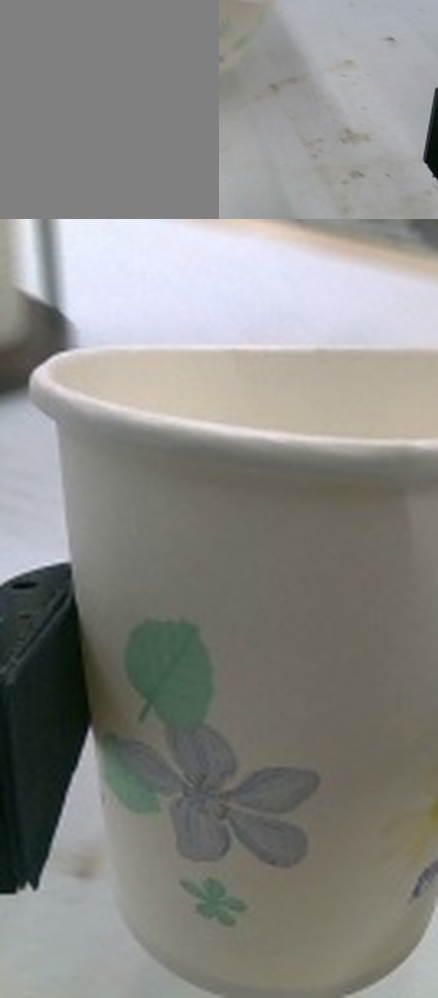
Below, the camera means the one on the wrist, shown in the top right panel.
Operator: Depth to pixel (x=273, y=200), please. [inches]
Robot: 8.4 in.
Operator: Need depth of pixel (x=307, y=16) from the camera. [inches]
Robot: 13.3 in.
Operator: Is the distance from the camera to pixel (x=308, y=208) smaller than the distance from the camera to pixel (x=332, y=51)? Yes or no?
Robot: Yes.
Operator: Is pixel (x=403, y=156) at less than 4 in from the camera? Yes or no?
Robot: No.
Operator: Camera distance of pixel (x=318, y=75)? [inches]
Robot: 11.3 in.
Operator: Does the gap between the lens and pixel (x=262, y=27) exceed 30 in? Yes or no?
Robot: No.
